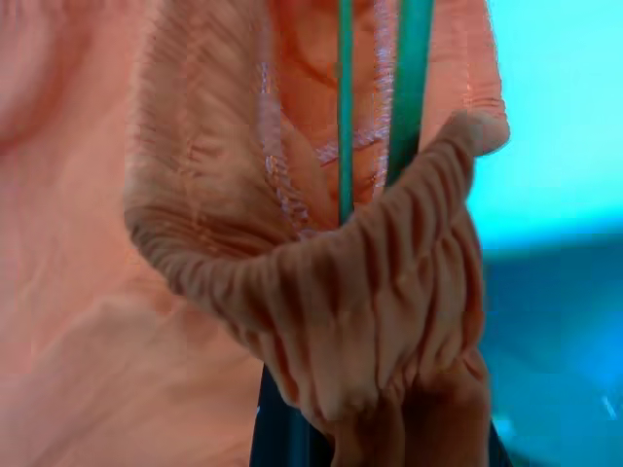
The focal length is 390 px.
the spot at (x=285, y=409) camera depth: 7 centimeters
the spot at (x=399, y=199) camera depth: 8 centimeters
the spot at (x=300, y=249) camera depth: 7 centimeters
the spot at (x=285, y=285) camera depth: 7 centimeters
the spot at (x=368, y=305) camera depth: 7 centimeters
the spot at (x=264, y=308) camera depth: 8 centimeters
